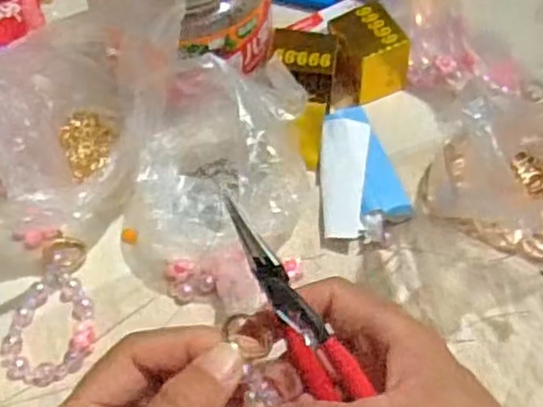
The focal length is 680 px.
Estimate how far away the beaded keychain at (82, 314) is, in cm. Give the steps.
Endpoints: (84, 245), (26, 383)
True size ≈ 7.8 cm
Size in pixels = sqrt((84 - 26)^2 + (383 - 245)^2) = 150 px
Depth = focal length * true size / size in pixels = 680 * 7.8 / 150 = 35.4 cm
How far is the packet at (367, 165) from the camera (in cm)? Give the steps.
Endpoints: (358, 106), (358, 238)
True size ≈ 8.1 cm
Size in pixels = 238 - 106 = 132 px
Depth = focal length * true size / size in pixels = 680 * 8.1 / 132 = 41.7 cm
